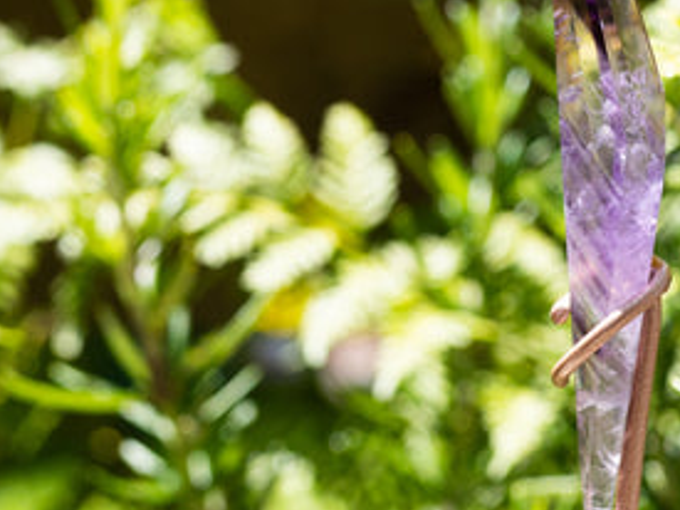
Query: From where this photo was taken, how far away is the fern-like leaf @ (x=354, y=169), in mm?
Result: 779 mm
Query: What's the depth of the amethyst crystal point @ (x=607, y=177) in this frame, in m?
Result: 0.506 m
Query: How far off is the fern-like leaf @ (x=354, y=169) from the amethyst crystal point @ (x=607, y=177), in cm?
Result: 28.1 cm
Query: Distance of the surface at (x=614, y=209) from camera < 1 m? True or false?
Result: true
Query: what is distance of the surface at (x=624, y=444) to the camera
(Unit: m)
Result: 0.525 m
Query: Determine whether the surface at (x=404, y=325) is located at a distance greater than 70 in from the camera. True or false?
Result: false
